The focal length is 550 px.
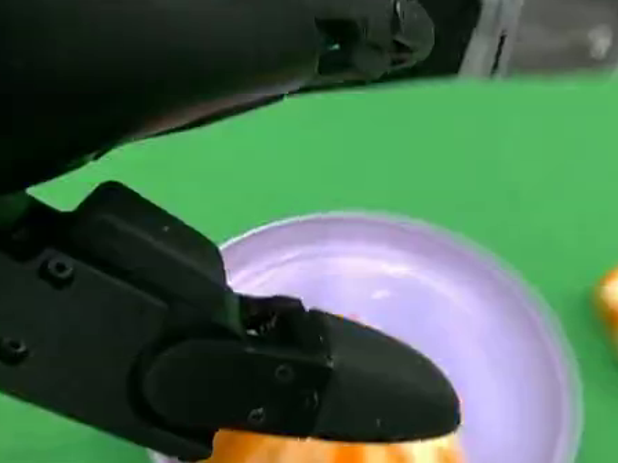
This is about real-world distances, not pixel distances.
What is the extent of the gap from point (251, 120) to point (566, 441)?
0.345 meters

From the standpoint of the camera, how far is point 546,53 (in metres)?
2.336

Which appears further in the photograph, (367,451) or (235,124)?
(235,124)

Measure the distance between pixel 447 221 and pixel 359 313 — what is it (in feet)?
0.355

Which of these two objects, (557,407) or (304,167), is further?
(304,167)

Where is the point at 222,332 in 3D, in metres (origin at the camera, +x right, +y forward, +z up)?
(-0.015, 0.098, -0.018)

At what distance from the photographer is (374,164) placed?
41.5cm

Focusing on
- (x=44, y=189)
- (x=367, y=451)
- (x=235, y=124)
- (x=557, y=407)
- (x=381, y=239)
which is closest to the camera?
(x=367, y=451)

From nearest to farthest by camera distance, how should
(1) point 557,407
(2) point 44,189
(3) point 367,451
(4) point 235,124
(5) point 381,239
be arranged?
(3) point 367,451
(1) point 557,407
(5) point 381,239
(2) point 44,189
(4) point 235,124

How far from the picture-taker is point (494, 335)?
0.276 meters

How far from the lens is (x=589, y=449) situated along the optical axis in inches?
9.43

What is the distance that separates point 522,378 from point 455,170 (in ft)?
0.642

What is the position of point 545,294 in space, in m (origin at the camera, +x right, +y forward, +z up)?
(0.138, 0.312, -0.037)

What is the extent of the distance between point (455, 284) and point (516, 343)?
4.9cm

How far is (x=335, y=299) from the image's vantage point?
0.301 metres

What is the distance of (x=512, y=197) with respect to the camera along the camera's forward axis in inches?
15.11

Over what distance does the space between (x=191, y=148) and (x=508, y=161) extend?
249 millimetres

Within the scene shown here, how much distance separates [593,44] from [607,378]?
2.607 metres

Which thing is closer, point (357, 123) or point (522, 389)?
point (522, 389)

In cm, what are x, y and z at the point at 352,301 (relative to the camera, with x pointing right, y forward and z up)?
(2.4, 30.0, -3.9)

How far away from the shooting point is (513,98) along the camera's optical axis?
504 mm

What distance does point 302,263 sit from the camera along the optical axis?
12.55 inches

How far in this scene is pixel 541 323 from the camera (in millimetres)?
261
